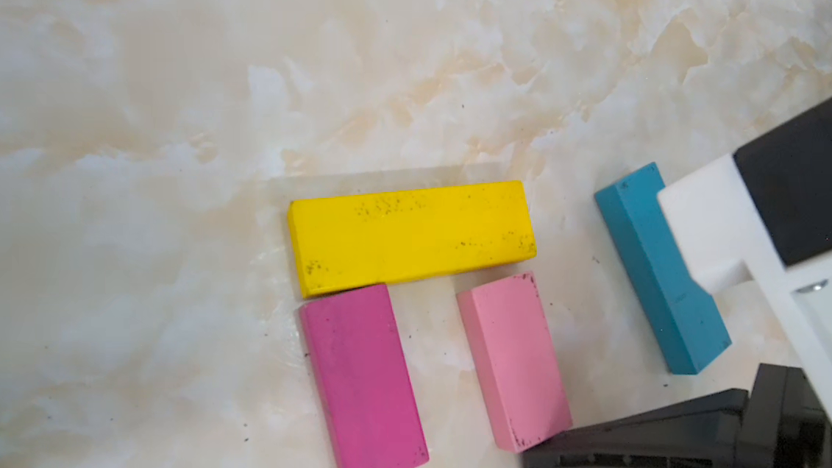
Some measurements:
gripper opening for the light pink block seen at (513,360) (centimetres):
3.1
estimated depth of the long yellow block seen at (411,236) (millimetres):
173
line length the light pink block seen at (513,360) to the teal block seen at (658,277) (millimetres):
83
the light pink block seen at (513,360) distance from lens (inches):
7.3
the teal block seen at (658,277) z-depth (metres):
0.219
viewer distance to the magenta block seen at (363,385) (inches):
6.4
